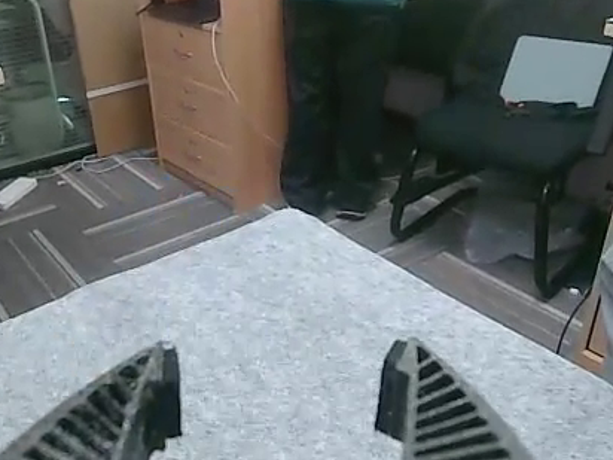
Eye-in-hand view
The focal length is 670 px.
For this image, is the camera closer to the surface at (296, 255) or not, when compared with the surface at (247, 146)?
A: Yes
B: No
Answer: A
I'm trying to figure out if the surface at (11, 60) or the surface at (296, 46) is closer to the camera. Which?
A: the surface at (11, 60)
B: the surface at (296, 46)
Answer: B
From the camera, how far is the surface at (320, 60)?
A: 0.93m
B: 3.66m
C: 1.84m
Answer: C
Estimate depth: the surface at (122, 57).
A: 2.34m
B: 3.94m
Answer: A
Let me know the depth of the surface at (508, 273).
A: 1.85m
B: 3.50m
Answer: A
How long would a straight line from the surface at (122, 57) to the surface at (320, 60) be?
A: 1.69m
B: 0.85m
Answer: B
